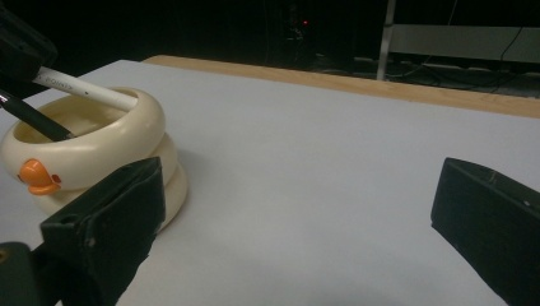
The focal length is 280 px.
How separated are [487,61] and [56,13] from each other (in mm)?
2243

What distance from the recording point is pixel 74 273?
0.054m

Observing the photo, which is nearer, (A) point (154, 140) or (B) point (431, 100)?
(A) point (154, 140)

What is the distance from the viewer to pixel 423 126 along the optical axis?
308mm

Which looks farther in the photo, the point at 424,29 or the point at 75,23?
the point at 424,29

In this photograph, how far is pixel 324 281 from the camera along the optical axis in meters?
0.181

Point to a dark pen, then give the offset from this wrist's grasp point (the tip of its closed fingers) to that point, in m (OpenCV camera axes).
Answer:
[35, 120], offset (-0.164, -0.028, 0.070)

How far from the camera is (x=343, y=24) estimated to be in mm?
1681

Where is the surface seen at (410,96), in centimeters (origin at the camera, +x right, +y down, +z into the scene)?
(20.8, -8.3, 40.5)

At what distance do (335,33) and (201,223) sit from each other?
1.806 m

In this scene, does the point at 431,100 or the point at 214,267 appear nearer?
the point at 214,267

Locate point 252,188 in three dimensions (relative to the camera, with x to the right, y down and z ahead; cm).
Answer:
(-1.5, 3.2, 25.6)

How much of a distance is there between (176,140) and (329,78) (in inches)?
11.31

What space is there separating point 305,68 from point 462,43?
970mm

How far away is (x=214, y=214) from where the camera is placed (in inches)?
9.24

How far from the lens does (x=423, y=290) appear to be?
0.559 ft

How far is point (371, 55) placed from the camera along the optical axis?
6.222 ft

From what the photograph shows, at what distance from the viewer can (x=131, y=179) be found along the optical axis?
0.231 ft
